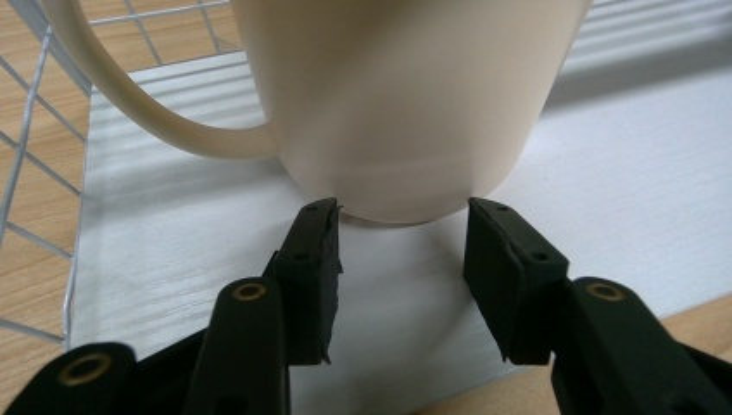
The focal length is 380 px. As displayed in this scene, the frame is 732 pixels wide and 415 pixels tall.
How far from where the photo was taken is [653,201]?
4.90 inches

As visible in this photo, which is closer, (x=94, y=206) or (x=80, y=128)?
(x=94, y=206)

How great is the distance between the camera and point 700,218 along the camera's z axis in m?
0.121

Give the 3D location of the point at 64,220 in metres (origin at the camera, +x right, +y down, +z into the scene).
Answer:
(-0.112, 0.005, 0.138)

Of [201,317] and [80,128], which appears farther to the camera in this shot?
[80,128]

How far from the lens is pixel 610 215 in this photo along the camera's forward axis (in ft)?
0.401

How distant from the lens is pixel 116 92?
7.7 cm

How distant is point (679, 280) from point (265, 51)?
0.130 meters

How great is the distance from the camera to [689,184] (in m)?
0.128

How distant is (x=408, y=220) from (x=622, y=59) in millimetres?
125

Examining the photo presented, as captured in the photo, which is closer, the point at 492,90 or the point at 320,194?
the point at 492,90

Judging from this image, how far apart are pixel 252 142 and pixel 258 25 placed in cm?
3.4

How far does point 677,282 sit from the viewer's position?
0.111m

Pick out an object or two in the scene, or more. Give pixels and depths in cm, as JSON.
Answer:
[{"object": "cream mug", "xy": [389, 95], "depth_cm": 7.5}]

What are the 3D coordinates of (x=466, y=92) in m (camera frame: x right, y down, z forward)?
(0.021, -0.023, 0.076)

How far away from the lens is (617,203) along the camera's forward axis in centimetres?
12.4

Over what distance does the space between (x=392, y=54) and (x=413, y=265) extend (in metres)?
0.066

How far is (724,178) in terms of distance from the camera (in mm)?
129
